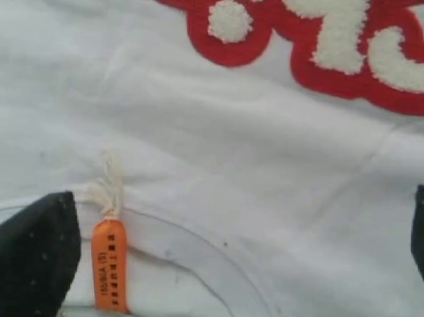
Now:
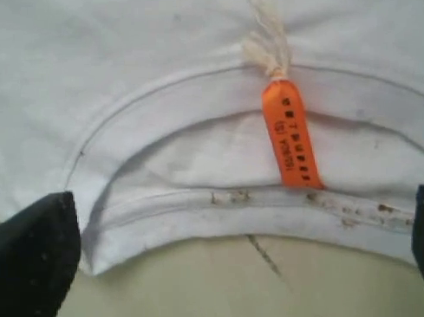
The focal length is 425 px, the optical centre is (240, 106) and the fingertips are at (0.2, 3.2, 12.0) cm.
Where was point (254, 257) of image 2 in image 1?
out of view
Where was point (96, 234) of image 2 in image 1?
out of view
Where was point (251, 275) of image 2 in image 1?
out of view
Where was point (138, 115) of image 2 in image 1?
out of view
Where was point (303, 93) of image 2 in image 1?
[128, 231]
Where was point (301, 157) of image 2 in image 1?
[114, 284]
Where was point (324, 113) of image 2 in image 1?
[141, 249]
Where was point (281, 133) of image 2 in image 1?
[102, 262]
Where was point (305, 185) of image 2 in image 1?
[113, 309]
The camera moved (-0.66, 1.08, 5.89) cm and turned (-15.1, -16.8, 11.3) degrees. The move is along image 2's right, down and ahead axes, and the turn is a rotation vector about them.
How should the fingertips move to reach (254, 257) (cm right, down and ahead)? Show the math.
Match in image 1: out of view, so can't triangulate
Depth by eye ≈ 18.4 cm
Right of the camera = (x - centre x) × depth / focal length = (254 - 240) × 18.4 / 425 = 0.6 cm
Down from the camera = (y - centre y) × depth / focal length = (257 - 106) × 18.4 / 425 = 6.5 cm
From the fingertips = (right, down, depth) - fingertips = (0.6, 6.5, 18.4) - (0.2, 3.2, 12.0) = (0.4, 3.3, 6.4) cm
If I closed now, would that point be between the fingertips? no
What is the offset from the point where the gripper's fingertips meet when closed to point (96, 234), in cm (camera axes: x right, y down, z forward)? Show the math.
Match in image 1: out of view, so can't triangulate
Depth by eye ≈ 19.1 cm
Right of the camera = (x - centre x) × depth / focal length = (96 - 240) × 19.1 / 425 = -6.5 cm
Down from the camera = (y - centre y) × depth / focal length = (234 - 106) × 19.1 / 425 = 5.8 cm
From the fingertips = (right, down, depth) - fingertips = (-6.5, 5.8, 19.1) - (0.2, 3.2, 12.0) = (-6.7, 2.6, 7.1) cm
If I closed now, would that point be between the fingertips? no
